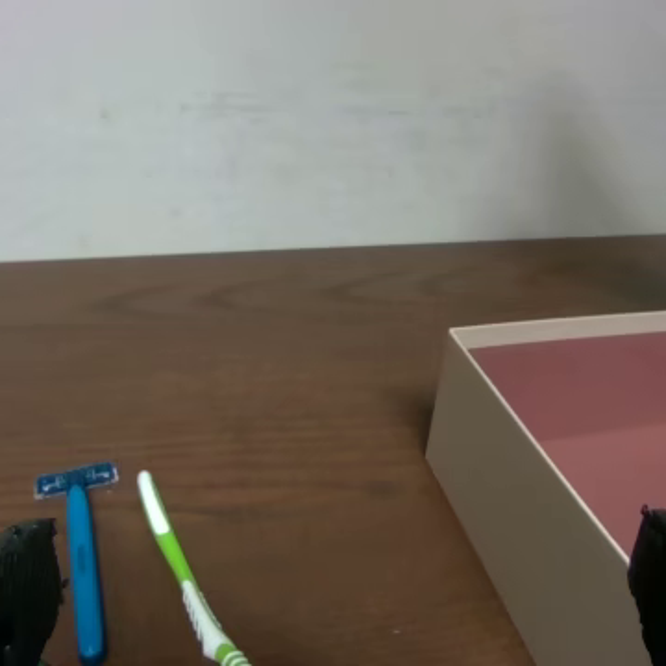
[request] Hit the toothbrush located at column 211, row 635 sideways toward the nearest side edge of the frame. Which way is that, left or right? Answer in JSON.
[reply] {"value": "left"}
[request] Would a gripper entering from the right border of the photo reach the toothbrush located at column 211, row 635 sooner than one entering from the left border? Answer in JSON.
[reply] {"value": "no"}
[request] Where would the box located at column 665, row 409 land, bottom or top, once the image is given a quarter-turn clockwise? Answer in JSON.
[reply] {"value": "bottom"}
